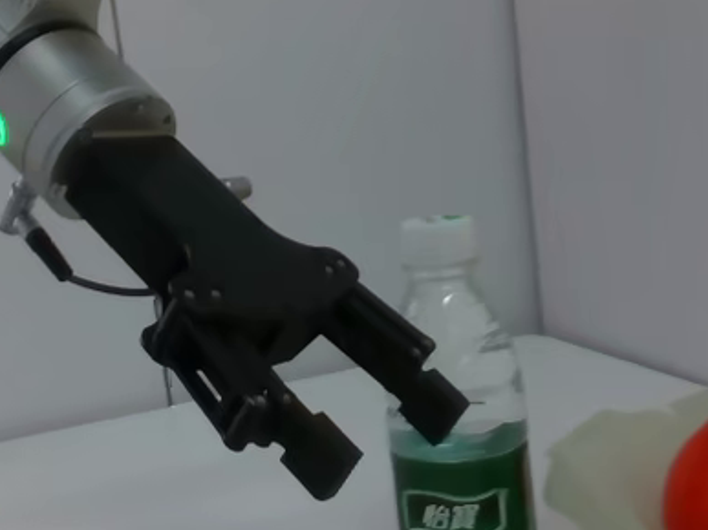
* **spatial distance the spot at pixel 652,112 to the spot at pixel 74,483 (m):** 0.480
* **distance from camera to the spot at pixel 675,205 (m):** 0.802
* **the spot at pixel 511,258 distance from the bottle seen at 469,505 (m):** 0.567
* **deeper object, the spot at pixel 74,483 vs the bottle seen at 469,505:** spot at pixel 74,483
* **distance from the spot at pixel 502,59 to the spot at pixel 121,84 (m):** 0.604
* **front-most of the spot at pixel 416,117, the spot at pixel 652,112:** spot at pixel 652,112
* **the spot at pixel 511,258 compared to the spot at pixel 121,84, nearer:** spot at pixel 121,84
